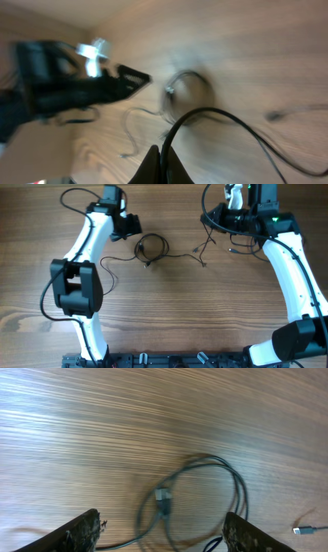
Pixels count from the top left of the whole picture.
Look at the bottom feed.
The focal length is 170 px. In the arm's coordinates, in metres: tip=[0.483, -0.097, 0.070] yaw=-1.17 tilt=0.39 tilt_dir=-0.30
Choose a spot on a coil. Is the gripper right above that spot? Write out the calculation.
Coil: at (163, 494)
Where the gripper would land: (143, 480)
Gap right in the image ≈ 0.022 m
Gap up in the image ≈ -0.018 m
Image right, in the arm's axes = (cos(yaw), sin(yaw)) = (cos(-1.17), sin(-1.17)) = (0.390, -0.921)
Image up, in the arm's axes = (-sin(yaw), cos(yaw)) = (0.921, 0.390)
Move = gap right × image right + gap up × image up = 0.022 × (0.390, -0.921) + (-0.018) × (0.921, 0.390) = (-0.008, -0.027) m
New position = tip + move = (0.483, -0.097) + (-0.008, -0.027) = (0.475, -0.124) m
Length of the move = √((-0.008)² + (-0.027)²) = 0.028 m
Lined up (within 0.02 m)? 0.028 ≥ 0.02, so no
